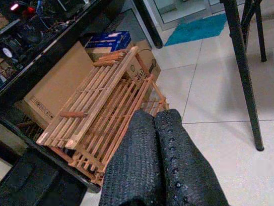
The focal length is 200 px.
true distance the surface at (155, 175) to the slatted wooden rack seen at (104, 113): 102.9 cm
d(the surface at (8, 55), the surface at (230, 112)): 108.3 cm
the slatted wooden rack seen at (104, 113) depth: 107.4 cm
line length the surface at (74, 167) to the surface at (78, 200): 20.5 cm
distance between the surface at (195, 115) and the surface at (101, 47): 69.7 cm
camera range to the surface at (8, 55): 91.9 cm
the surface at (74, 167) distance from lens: 103.3 cm
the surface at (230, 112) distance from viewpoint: 101.2 cm
